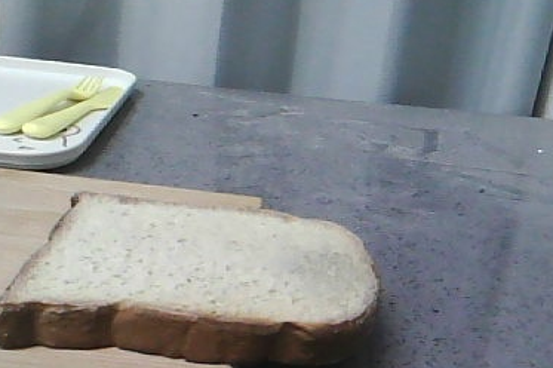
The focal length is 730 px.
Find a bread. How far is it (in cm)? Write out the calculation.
Position in the image: (196, 276)
Endpoints: (21, 268), (378, 296)
Size in pixels = √((378 - 21)² + (296 - 268)²) = 358 px
Real size ≈ 13.6 cm
Depth = focal length × real size / size in pixels = 730 × 13.6 / 358 = 27.7 cm
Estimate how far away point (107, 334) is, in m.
0.26
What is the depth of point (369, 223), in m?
0.44
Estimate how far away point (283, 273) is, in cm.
29.1
